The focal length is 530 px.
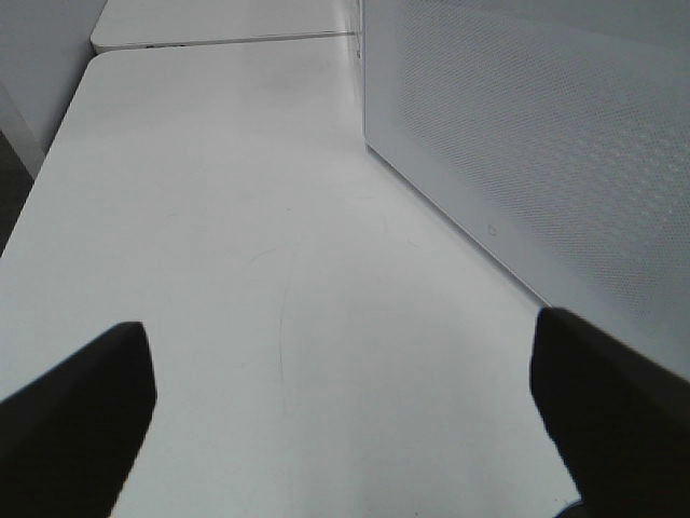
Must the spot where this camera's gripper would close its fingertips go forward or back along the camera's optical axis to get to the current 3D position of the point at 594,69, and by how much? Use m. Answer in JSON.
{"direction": "forward", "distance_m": 0.168}

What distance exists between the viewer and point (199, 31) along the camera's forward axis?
28.74 inches

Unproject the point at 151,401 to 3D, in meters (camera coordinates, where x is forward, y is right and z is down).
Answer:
(0.122, -0.043, 0.038)

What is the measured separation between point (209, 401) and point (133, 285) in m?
0.134

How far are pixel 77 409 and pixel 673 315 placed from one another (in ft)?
1.066

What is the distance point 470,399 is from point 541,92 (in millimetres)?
209

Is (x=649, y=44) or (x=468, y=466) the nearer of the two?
(x=649, y=44)

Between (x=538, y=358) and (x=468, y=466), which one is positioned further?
(x=468, y=466)

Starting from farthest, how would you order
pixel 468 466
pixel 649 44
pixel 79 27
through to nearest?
pixel 79 27 > pixel 468 466 > pixel 649 44

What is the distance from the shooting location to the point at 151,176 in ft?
1.786

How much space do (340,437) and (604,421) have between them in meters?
0.289

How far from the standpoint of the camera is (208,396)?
384 millimetres

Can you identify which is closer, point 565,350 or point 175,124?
point 565,350

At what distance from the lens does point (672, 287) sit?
0.304 m

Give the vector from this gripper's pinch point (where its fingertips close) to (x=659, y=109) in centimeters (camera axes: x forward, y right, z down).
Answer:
(14.6, 15.7, -9.4)

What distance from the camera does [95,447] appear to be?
0.096 m

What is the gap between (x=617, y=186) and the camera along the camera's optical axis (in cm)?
30.8

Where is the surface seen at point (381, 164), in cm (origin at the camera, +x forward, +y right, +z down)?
(53.8, 3.9, -7.2)

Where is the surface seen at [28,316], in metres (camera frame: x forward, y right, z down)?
(0.439, -0.257, 0.066)

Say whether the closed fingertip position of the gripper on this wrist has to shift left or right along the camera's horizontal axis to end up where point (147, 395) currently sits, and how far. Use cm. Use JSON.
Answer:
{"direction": "left", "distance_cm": 4.3}

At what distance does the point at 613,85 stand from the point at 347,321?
244mm

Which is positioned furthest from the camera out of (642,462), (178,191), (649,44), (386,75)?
(178,191)

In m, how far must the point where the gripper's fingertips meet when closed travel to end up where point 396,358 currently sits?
0.284

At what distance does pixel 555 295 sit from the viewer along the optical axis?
399 millimetres

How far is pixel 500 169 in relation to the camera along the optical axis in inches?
15.30

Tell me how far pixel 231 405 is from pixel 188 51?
501mm

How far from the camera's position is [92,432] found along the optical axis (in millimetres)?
96
